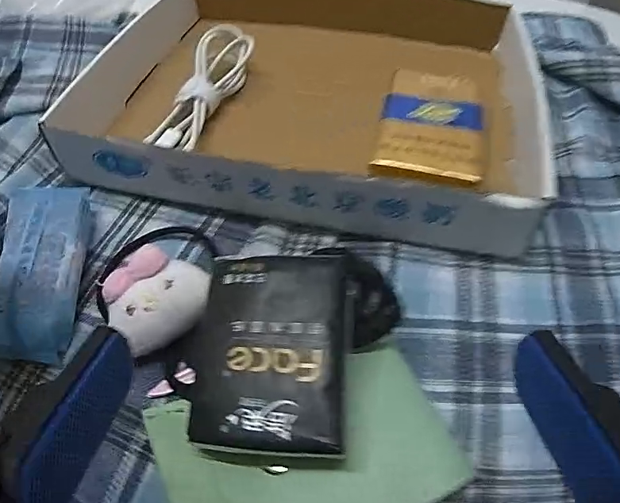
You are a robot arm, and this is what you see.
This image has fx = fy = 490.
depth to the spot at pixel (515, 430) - 16 cm
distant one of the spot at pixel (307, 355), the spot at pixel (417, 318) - the spot at pixel (417, 318)
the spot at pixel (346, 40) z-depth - 31 cm
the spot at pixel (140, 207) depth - 23 cm
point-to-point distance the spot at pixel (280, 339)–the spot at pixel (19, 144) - 22 cm
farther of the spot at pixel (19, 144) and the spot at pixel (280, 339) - the spot at pixel (19, 144)
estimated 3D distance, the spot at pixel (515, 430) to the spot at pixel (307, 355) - 8 cm
